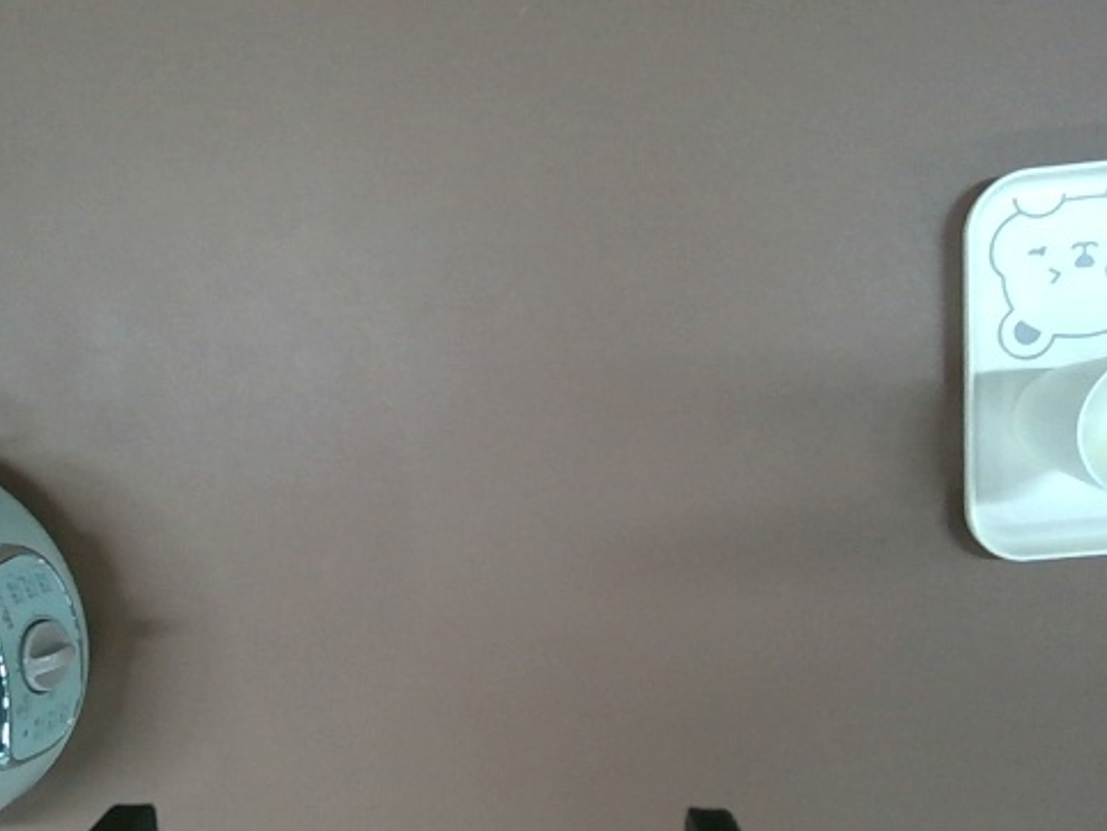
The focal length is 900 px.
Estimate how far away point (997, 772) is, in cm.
55.4
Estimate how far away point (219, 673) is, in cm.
57.9
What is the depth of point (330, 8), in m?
0.508
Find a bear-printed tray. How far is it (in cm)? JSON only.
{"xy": [1085, 254], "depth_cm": 50.0}
